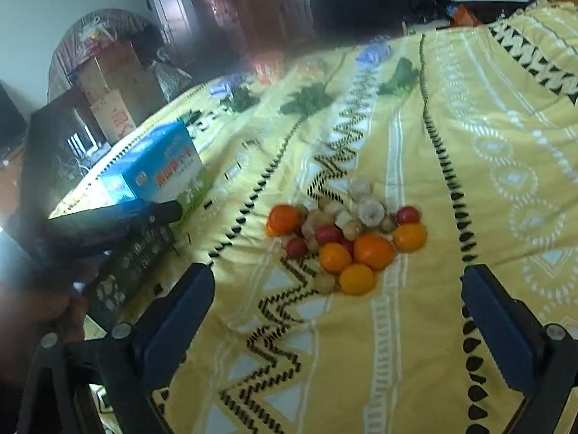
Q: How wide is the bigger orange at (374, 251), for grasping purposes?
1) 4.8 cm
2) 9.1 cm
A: 1
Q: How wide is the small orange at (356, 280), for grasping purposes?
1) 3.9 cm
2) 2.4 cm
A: 1
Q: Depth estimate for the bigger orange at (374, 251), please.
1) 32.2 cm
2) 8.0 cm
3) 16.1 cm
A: 1
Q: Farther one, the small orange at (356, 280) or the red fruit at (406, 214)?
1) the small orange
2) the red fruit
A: 2
